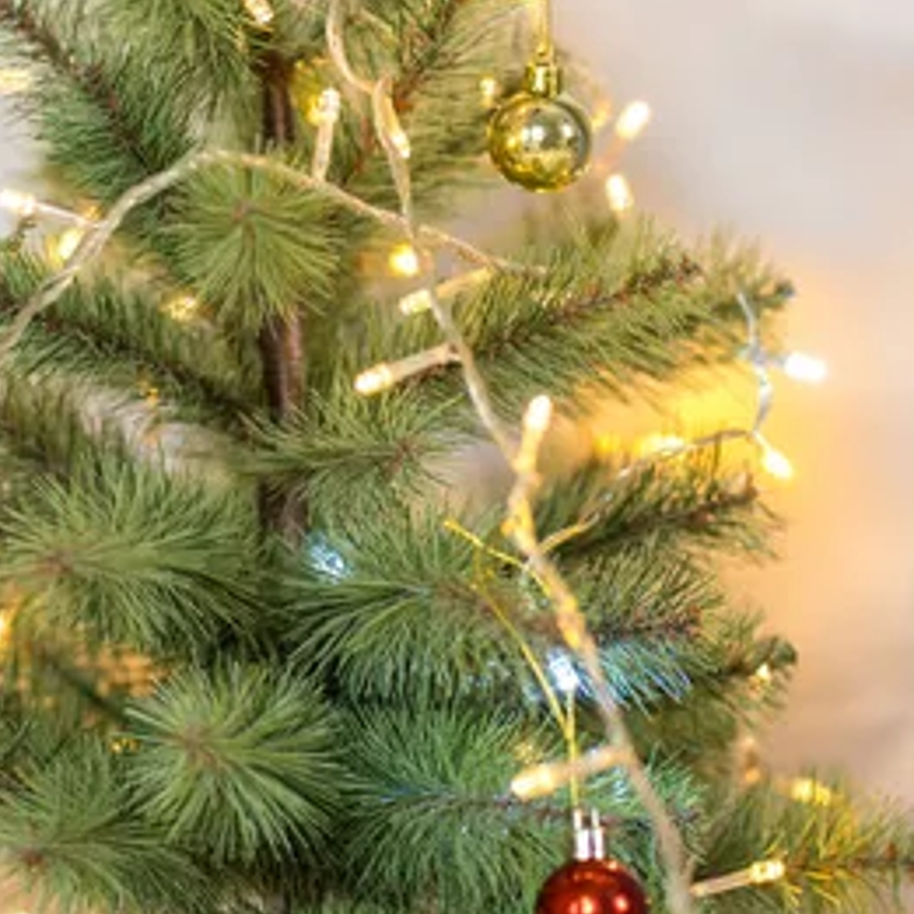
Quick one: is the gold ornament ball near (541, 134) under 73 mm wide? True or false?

True

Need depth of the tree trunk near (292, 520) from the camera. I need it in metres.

1.297 m

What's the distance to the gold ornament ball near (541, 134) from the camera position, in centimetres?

129.2 cm

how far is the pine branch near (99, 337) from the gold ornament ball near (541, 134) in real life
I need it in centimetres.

16.6 cm

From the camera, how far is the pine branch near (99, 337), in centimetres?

129.3 cm

